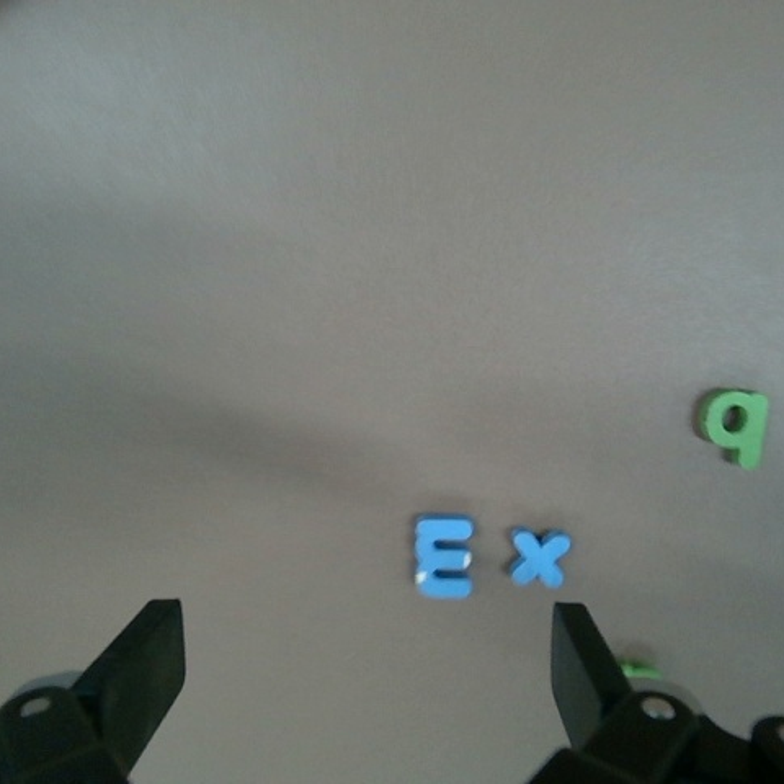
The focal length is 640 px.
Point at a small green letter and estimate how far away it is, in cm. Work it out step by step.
Location: (734, 415)
Edges: (699, 423), (763, 432)
Size in the image = √((763 - 699)² + (432 - 423)²) = 65 px
Actual size ≈ 2.7 cm
Depth = focal length × actual size / size in the image = 640 × 2.7 / 65 = 26.6 cm
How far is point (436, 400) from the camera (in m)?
0.268
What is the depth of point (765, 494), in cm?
27.1
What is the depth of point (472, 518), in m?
0.278
